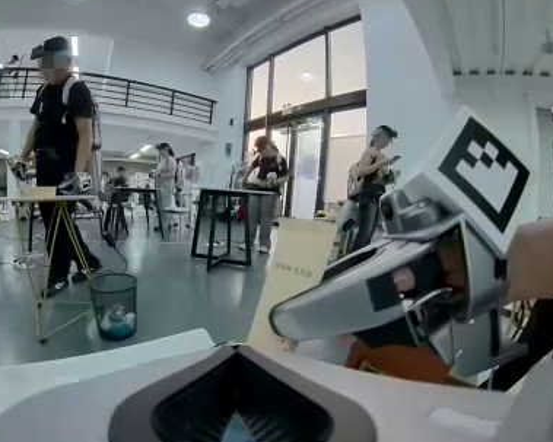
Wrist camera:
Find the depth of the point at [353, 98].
3756 mm, roughly.

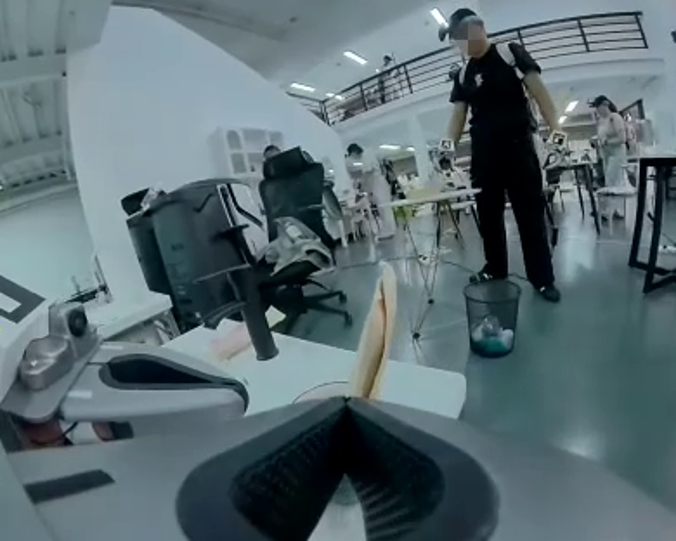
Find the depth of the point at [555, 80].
3317 mm, roughly.

